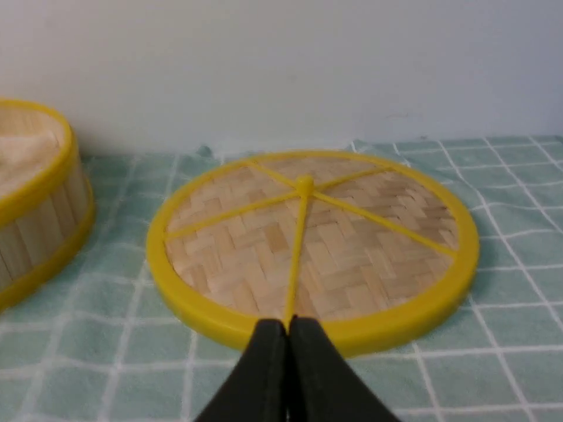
Is the point at (x=210, y=124) nearer the camera than the point at (x=48, y=225), or is it the reverse? Tell me briefly.
Answer:
Pretty sure it's the point at (x=48, y=225).
which is nearer, the point at (x=541, y=43) or the point at (x=258, y=210)
Tell me briefly.
Answer:
the point at (x=258, y=210)
Any idea how far the point at (x=346, y=126) is from the point at (x=541, y=43)? Tell me briefly.
Answer:
Straight line: 7.9 in.
Tell me the distance between the camera and the point at (x=346, y=126). Tell me briefly.
Answer:
It's roughly 22.6 in from the lens.
From the camera, how far is the point at (x=68, y=131)? Tell me briefly.
Answer:
Depth: 18.1 in.
What's the range from the camera to the point at (x=469, y=193)? Tell me briefly.
Answer:
Looks like 18.6 in.
